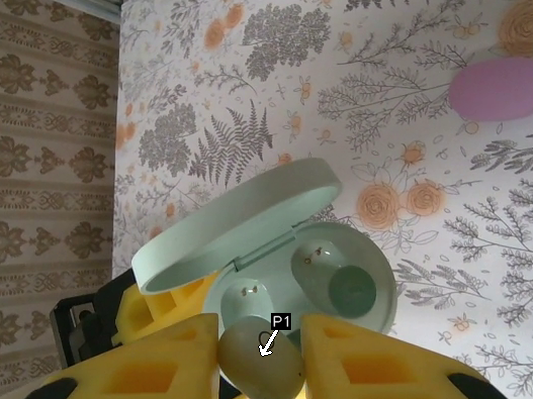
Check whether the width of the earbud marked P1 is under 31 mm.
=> Yes.
